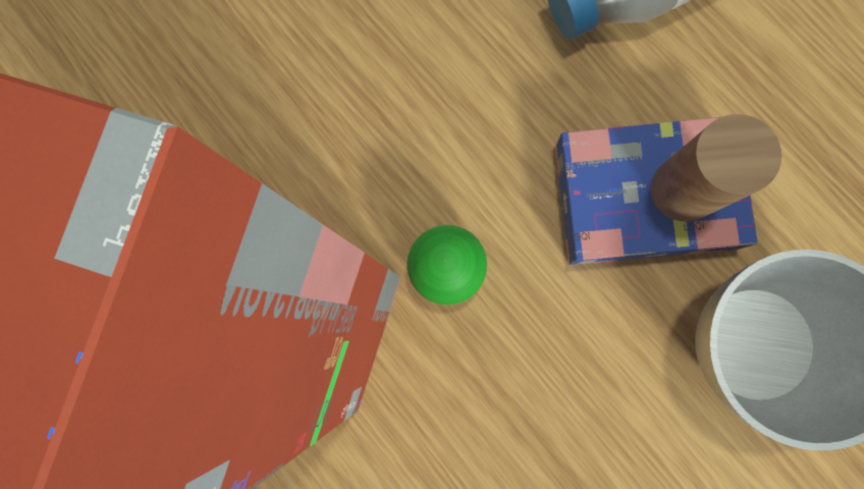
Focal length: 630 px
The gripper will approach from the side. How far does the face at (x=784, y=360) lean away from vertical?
90°

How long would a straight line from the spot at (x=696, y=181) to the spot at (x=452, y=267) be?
0.11 meters

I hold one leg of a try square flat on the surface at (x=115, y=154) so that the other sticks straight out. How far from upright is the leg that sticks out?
0°

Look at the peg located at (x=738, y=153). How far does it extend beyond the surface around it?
0.06 meters

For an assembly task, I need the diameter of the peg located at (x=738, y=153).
0.03 meters

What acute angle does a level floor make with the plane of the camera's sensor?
8°

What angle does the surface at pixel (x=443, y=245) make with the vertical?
66°

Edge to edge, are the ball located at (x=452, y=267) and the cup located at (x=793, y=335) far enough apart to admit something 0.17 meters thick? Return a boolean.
False

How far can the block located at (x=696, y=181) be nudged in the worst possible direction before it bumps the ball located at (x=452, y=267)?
0.04 meters

